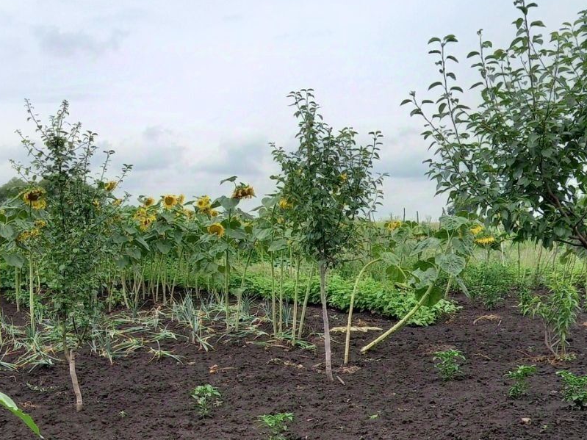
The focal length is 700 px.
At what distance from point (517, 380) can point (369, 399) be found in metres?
1.12

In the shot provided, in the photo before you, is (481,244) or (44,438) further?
(481,244)

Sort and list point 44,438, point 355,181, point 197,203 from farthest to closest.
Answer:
point 197,203, point 355,181, point 44,438

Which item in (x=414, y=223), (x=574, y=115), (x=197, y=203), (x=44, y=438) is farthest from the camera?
(x=414, y=223)

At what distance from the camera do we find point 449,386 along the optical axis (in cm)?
539

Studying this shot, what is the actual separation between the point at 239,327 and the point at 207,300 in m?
1.56

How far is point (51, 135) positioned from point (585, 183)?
11.1ft

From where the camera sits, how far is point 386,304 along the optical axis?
8125mm

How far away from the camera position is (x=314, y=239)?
17.7 ft

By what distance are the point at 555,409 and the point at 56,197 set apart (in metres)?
3.67

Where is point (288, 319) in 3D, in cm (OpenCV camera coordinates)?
(-5, 99, 695)

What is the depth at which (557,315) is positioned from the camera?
5.70 meters

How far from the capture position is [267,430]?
4575 millimetres

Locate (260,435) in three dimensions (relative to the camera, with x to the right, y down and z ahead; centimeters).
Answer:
(-21, 139, 452)

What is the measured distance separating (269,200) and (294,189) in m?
0.55

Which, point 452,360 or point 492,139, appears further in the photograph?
point 452,360

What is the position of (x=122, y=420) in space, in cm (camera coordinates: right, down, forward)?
(-119, 140, 490)

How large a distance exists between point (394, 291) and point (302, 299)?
3.73 ft

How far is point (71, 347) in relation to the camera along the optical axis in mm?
5207

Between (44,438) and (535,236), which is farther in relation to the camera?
(44,438)

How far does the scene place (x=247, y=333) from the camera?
22.4 feet

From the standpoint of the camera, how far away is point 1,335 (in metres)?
7.07

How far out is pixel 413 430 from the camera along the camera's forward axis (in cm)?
447
